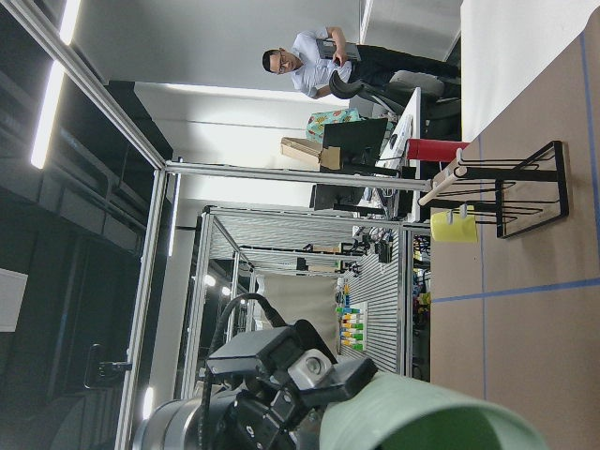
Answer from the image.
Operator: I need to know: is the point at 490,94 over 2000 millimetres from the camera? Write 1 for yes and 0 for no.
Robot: 0
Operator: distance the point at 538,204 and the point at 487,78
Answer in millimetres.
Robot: 680 millimetres.
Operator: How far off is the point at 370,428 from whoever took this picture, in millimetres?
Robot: 149 millimetres.
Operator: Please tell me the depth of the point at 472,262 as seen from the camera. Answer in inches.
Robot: 42.7 inches.
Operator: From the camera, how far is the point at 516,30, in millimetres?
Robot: 1148 millimetres.
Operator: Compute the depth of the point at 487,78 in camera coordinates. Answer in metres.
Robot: 1.315 metres.
